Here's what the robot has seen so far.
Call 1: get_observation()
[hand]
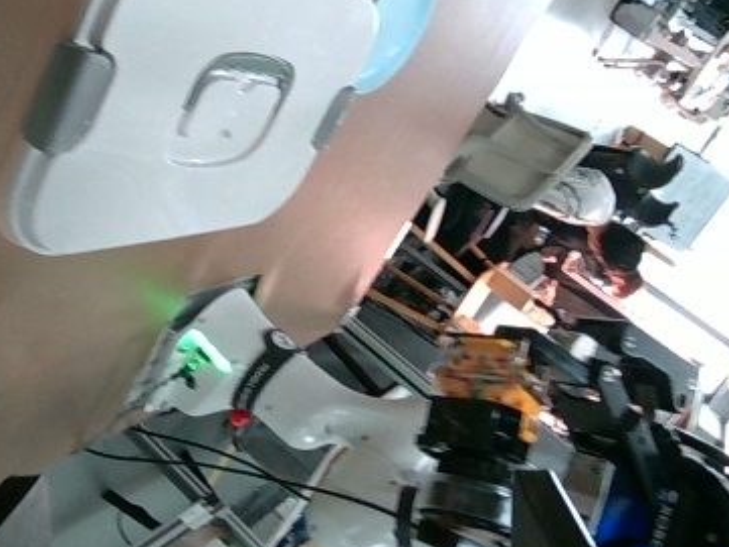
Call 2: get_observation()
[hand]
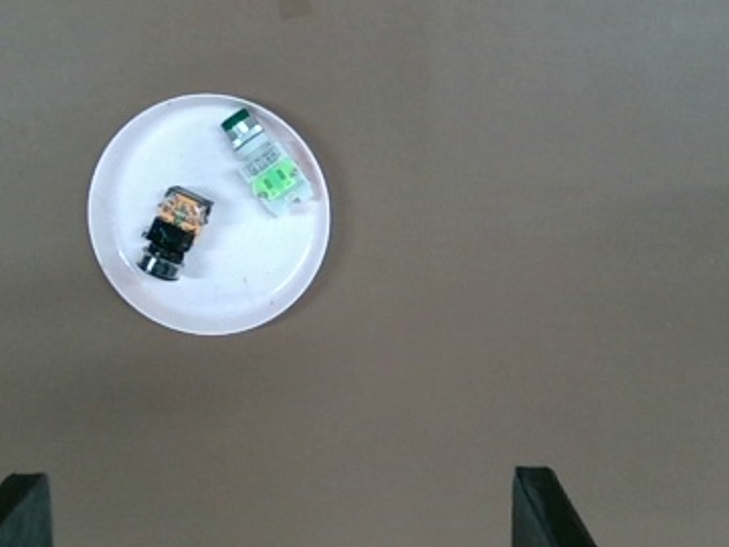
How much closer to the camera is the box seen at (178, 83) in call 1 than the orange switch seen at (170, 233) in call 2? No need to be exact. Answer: 8 centimeters
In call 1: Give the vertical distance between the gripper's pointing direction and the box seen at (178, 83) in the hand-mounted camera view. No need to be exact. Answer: up 10 centimeters
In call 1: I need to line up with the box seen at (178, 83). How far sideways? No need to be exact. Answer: left 9 centimeters
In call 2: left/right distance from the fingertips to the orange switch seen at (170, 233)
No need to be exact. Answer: left 11 centimeters
